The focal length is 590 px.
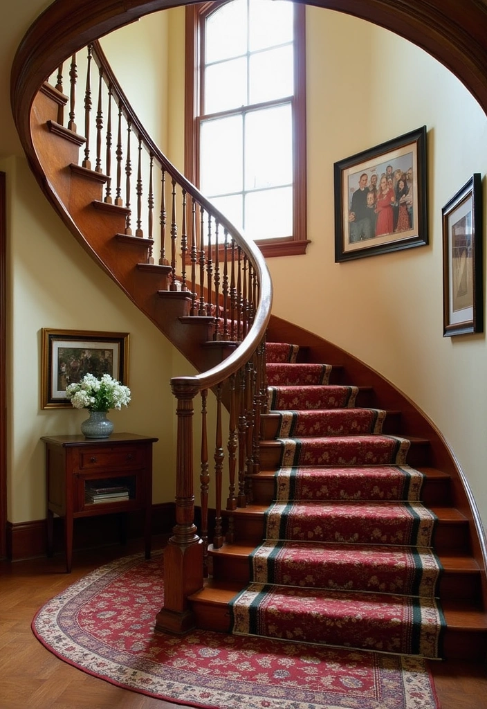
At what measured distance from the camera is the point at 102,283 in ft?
14.0

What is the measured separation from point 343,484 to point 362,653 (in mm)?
939

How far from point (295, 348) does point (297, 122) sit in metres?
2.02

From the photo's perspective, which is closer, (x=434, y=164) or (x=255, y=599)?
(x=255, y=599)

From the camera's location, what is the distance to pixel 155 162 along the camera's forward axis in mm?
5484

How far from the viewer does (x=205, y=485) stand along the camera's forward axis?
8.96 ft

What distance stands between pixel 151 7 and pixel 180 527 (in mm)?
2125

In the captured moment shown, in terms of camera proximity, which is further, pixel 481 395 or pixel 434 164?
pixel 434 164

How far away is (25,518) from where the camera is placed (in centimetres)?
385

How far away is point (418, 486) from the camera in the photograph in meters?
3.19

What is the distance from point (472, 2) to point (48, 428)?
11.0 ft

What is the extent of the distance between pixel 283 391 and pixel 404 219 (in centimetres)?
148

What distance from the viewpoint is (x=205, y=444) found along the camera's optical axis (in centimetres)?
282

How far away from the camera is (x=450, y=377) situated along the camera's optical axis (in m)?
3.30

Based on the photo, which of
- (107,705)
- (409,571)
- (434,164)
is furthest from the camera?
(434,164)

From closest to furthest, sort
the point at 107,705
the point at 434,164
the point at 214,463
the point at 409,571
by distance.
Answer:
the point at 107,705
the point at 409,571
the point at 434,164
the point at 214,463

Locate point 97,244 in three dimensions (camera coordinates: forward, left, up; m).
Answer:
(3.80, 0.94, 0.71)

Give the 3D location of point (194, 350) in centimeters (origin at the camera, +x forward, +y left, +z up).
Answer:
(399, 33, 3)

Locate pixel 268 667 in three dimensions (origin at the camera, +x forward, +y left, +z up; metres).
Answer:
(2.30, -0.10, -1.22)

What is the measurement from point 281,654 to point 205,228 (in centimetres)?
412

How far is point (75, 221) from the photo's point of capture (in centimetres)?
371

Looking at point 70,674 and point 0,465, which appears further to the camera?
point 0,465

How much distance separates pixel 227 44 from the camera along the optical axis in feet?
18.7
